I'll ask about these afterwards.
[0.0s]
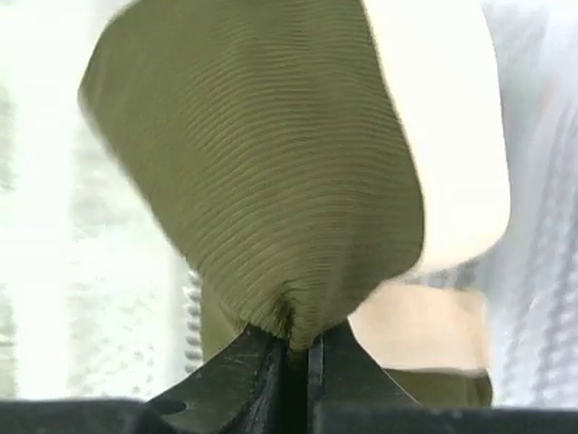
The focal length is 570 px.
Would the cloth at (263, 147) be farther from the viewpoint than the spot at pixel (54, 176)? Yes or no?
No

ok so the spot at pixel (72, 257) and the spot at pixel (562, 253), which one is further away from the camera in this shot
spot at pixel (72, 257)

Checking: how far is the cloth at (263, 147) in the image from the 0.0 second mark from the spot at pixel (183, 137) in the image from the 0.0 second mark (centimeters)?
2.0

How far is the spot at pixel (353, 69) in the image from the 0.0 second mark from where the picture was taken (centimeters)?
13.5

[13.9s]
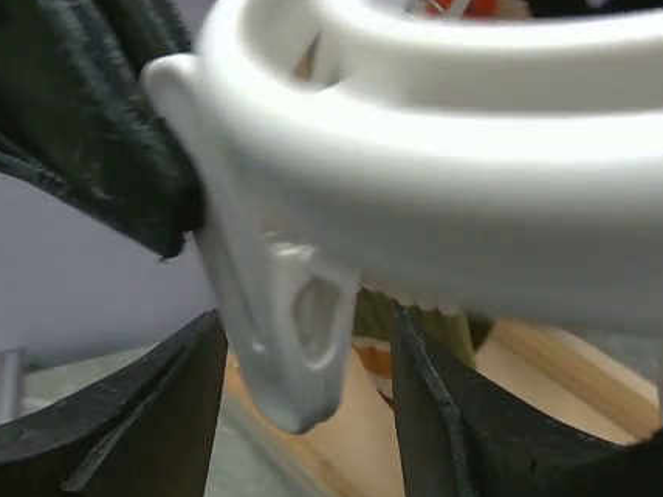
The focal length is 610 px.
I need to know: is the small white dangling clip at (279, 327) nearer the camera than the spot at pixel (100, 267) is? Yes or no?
Yes

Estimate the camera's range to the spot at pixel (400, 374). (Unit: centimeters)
12.6

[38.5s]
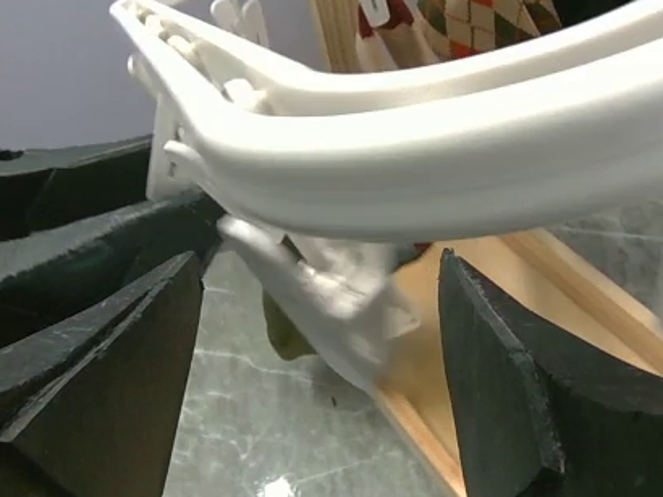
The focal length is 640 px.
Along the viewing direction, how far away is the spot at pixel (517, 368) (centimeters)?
8.4

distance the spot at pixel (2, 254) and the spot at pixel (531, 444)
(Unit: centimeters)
17.8

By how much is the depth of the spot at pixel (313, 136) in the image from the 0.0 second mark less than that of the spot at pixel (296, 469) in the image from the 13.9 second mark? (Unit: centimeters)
32.8

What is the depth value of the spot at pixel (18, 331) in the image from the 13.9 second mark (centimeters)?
55.8

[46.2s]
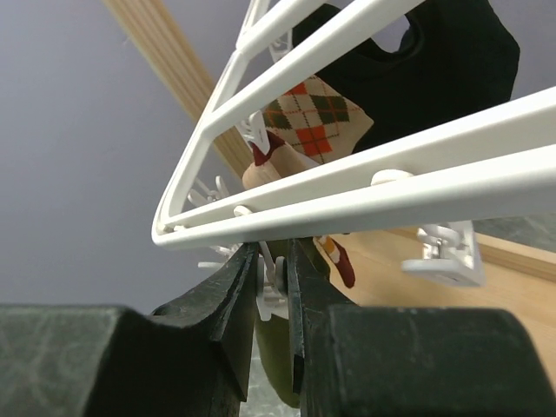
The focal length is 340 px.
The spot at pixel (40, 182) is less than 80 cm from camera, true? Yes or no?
Yes

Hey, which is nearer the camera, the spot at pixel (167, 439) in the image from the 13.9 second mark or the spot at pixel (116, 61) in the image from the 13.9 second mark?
spot at pixel (116, 61) in the image from the 13.9 second mark

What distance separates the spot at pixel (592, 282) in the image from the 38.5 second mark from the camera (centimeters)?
60.1

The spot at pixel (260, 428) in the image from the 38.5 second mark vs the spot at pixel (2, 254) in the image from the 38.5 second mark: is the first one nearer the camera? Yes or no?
No

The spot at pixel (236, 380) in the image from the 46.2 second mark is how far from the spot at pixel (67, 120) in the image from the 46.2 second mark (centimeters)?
45.8

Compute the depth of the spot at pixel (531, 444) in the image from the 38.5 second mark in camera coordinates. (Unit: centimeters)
7.7

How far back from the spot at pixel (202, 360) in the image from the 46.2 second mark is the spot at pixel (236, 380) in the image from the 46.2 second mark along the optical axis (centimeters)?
2.8

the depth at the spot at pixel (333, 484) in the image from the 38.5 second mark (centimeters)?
58.4

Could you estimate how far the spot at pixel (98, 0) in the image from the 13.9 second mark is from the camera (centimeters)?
7.5

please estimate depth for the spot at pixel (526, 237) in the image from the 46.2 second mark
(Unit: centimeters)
50.8

